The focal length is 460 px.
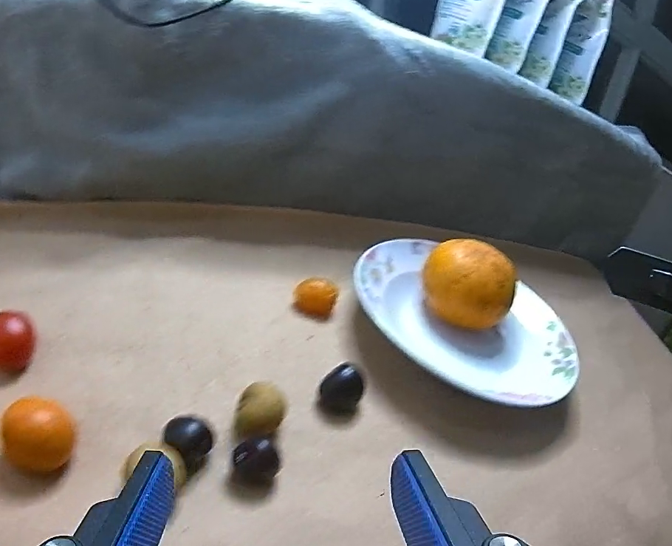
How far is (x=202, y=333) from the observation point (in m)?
0.26

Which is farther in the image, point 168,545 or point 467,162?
point 467,162

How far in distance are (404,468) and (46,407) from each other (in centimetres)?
15.4

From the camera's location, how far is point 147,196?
330 millimetres

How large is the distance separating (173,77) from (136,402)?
22.4 cm

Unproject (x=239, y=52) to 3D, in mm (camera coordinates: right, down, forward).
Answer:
(-65, -163, 299)

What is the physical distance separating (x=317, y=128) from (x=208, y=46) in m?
0.10

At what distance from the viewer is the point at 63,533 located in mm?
137

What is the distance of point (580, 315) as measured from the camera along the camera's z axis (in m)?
0.42

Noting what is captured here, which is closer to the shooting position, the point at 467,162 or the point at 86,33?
the point at 86,33

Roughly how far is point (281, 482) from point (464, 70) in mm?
345

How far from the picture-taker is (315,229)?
38.0 centimetres

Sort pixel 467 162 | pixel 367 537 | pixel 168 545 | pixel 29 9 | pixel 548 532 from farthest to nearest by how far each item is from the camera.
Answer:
1. pixel 467 162
2. pixel 29 9
3. pixel 548 532
4. pixel 367 537
5. pixel 168 545

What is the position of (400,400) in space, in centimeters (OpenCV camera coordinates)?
(3.9, 7.4, 26.0)

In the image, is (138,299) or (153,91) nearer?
(138,299)

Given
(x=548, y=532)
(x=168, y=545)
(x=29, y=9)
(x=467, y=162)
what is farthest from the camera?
(x=467, y=162)

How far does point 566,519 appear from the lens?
21.1 cm

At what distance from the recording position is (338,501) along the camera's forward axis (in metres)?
0.19

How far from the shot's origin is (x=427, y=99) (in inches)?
13.97

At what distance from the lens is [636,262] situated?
145 mm

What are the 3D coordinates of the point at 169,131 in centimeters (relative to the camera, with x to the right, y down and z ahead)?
(-11.7, -10.6, 30.3)

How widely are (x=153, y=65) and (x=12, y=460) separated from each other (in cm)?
26.5

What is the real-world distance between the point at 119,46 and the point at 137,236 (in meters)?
0.15
